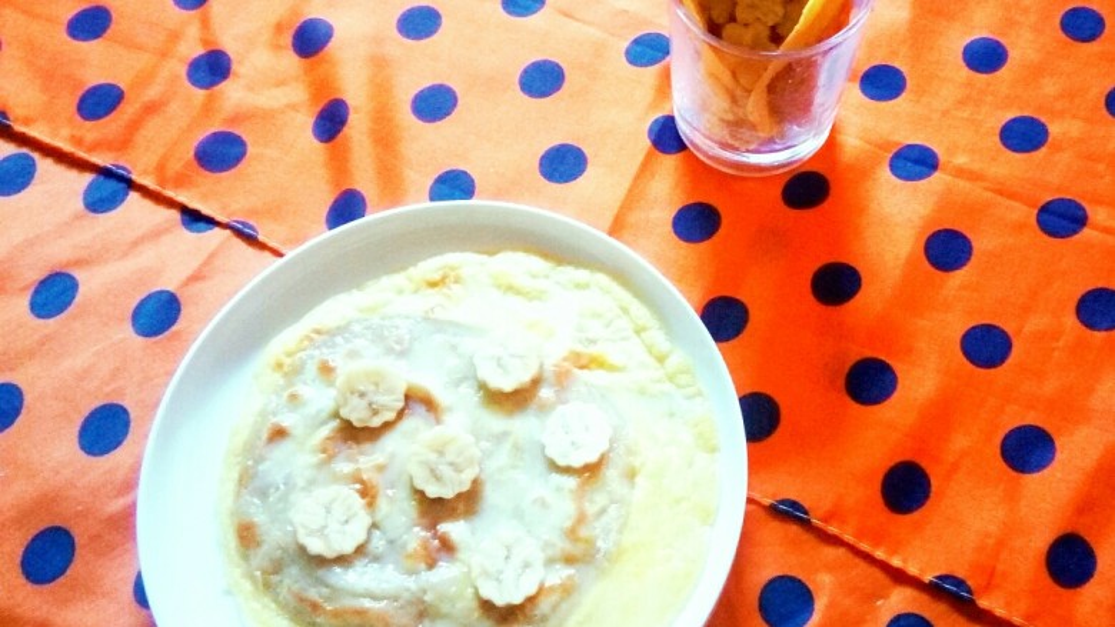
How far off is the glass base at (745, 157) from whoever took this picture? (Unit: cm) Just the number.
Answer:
66.5
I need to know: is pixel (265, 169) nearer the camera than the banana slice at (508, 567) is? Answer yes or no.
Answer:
No.
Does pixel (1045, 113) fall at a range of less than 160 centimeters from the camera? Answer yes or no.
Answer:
Yes.
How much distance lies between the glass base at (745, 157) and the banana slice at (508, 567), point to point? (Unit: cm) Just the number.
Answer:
20.6
